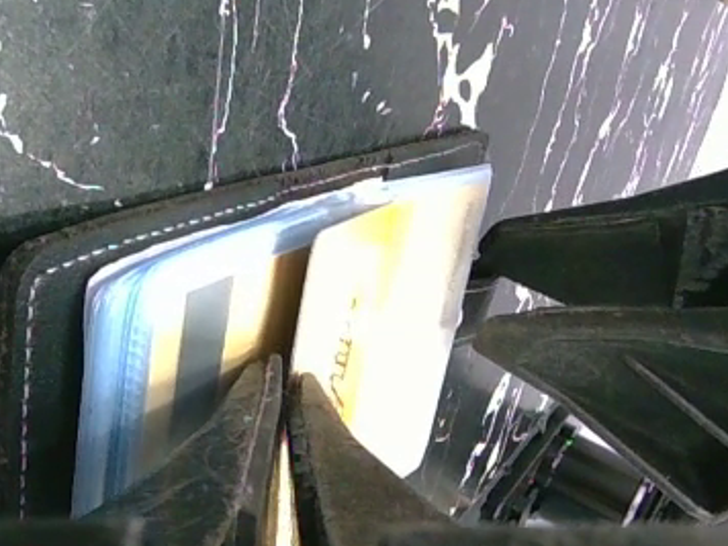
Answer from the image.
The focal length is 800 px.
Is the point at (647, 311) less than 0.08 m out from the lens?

no

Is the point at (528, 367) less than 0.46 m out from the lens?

yes

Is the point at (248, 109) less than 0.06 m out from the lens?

no

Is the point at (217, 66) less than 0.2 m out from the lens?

yes

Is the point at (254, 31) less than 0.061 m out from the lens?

no

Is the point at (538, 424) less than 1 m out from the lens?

yes

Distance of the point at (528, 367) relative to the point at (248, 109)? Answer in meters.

0.114 m

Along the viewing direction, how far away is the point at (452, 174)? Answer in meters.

0.196 m

